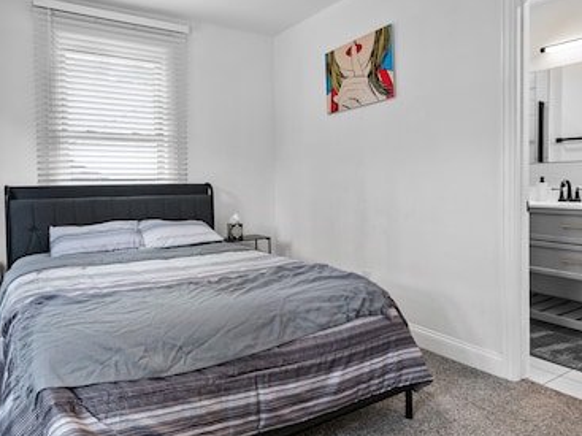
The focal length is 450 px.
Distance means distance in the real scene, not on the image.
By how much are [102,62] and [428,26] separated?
2.60 metres

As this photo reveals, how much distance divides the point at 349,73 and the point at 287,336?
250cm

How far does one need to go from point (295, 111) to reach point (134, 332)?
3.16 meters

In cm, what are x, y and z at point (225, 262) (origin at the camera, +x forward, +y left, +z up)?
(270, 40, -26)

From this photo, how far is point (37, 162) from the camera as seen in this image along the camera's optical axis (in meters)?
3.35

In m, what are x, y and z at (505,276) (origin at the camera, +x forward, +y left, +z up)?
(2.77, -1.24, -0.33)

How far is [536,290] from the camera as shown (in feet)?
13.0

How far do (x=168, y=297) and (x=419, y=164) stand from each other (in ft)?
6.64

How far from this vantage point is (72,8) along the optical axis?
3.31m

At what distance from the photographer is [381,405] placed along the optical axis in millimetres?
2473

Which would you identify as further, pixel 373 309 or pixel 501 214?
pixel 501 214

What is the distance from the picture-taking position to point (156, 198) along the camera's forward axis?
12.3 ft

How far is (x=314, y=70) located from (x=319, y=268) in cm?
225

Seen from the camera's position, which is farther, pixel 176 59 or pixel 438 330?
pixel 176 59

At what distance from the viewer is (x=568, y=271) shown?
11.5 feet

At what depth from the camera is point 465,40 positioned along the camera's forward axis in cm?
281

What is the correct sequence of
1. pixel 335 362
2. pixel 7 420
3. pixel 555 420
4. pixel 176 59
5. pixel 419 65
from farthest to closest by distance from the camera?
1. pixel 176 59
2. pixel 419 65
3. pixel 555 420
4. pixel 335 362
5. pixel 7 420

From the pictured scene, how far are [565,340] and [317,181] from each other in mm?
2200

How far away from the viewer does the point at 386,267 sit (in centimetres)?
354

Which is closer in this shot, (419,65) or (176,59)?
(419,65)

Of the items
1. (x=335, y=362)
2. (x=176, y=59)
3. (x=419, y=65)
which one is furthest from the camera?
(x=176, y=59)

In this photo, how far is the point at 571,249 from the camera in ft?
11.4

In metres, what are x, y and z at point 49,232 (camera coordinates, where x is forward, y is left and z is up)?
(3.21, 1.81, -0.10)
